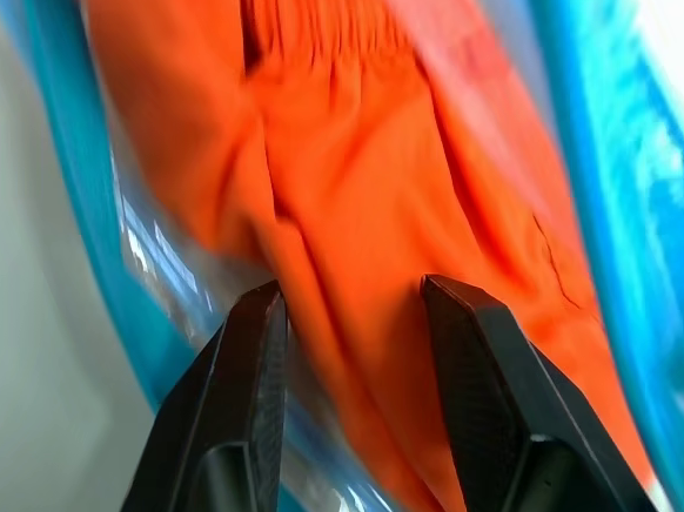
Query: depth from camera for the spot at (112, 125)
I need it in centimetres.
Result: 9.7
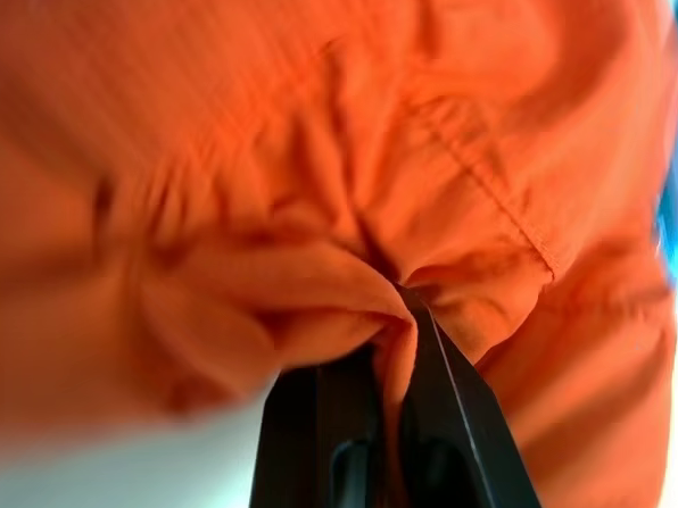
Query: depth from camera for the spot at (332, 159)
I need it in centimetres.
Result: 7.4
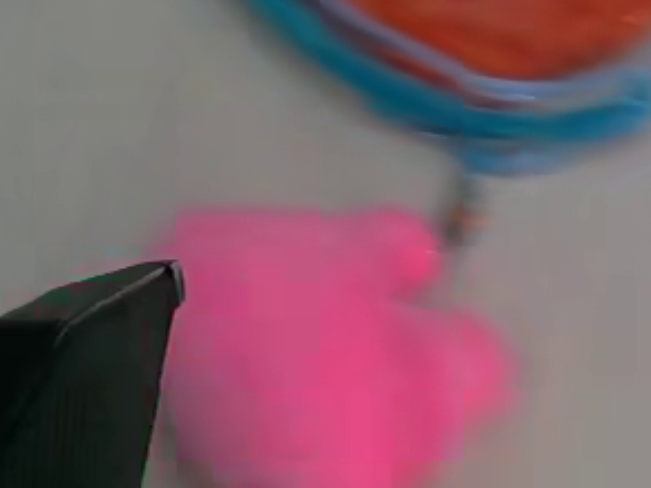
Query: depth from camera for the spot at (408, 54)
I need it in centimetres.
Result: 30.1
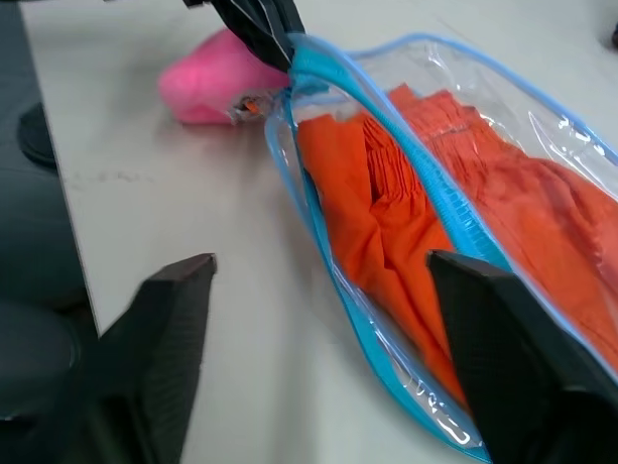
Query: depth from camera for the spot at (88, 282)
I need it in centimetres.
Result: 21.0
